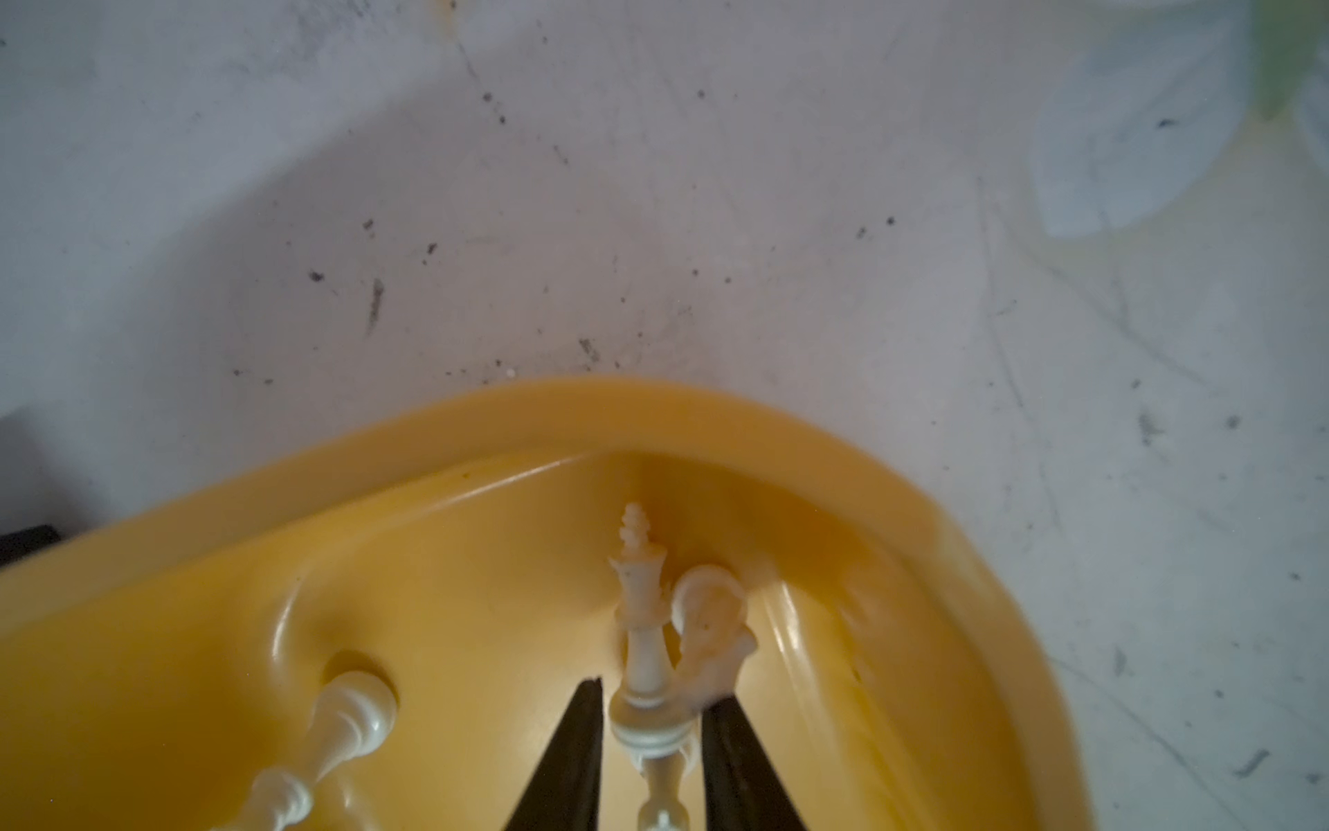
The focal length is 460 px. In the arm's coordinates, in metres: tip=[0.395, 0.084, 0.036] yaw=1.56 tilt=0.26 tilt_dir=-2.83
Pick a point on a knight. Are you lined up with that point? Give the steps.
Knight: at (711, 625)
Where the gripper would land: (645, 705)
Gap right in the image: about 0.013 m
Gap up in the image: about 0.015 m
Image right, in the arm's axes = (cos(yaw), sin(yaw)) = (cos(1.56), sin(1.56)) = (0.011, 1.000)
Image up, in the arm's axes = (-sin(yaw), cos(yaw)) = (-1.000, 0.011)
Move = gap right * image right + gap up * image up = 0.013 * (0.011, 1.000) + 0.015 * (-1.000, 0.011) = (-0.015, 0.013) m
Target = tip + move = (0.395, 0.084) + (-0.015, 0.013) = (0.380, 0.097) m
Distance to move = sqrt((-0.015)^2 + 0.013^2) = 0.01985 m
Lined up (within 0.02 m)? 0.01985 < 0.02, so yes
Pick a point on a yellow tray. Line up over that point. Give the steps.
Yellow tray: at (504, 410)
Where the gripper would land: (645, 705)
Gap right in the image: about -0.009 m
Gap up in the image: about 0.063 m
Image right, in the arm's axes = (cos(yaw), sin(yaw)) = (cos(1.56), sin(1.56)) = (0.011, 1.000)
Image up, in the arm's axes = (-sin(yaw), cos(yaw)) = (-1.000, 0.011)
Move = gap right * image right + gap up * image up = -0.009 * (0.011, 1.000) + 0.063 * (-1.000, 0.011) = (-0.063, -0.008) m
Target = tip + move = (0.395, 0.084) + (-0.063, -0.008) = (0.332, 0.076) m
Distance to move = sqrt((-0.063)^2 + (-0.008)^2) = 0.064 m
Lined up to begin with (within 0.02 m)? 0.064 >= 0.02, so no
